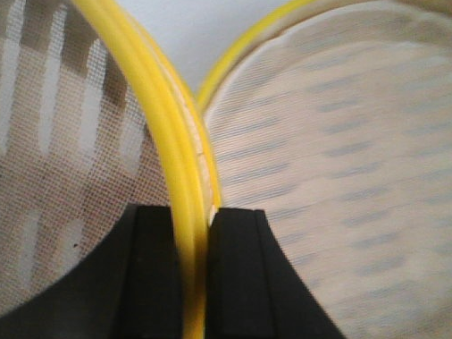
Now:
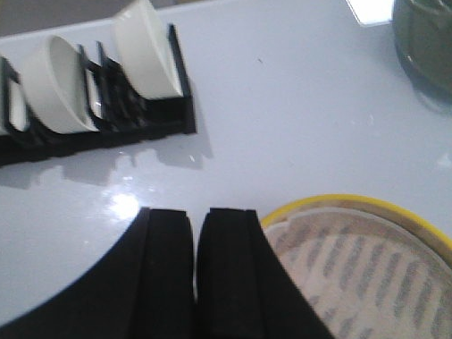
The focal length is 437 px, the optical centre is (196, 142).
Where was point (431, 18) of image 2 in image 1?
out of view
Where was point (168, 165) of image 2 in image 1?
out of view
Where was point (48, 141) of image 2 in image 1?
out of view
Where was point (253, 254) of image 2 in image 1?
on the gripper
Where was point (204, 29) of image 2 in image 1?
out of view
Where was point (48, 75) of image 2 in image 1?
out of view
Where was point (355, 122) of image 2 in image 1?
out of view
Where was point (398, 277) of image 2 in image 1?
out of view
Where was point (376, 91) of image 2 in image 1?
out of view
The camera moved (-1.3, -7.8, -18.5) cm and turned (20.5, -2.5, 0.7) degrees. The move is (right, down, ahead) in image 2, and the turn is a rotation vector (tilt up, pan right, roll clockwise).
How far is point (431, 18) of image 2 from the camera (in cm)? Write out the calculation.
Match in image 1: out of view, so can't triangulate
Estimated depth ≈ 50.5 cm
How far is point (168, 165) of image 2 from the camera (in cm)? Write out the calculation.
Match in image 1: out of view, so can't triangulate
Estimated depth ≈ 55.1 cm
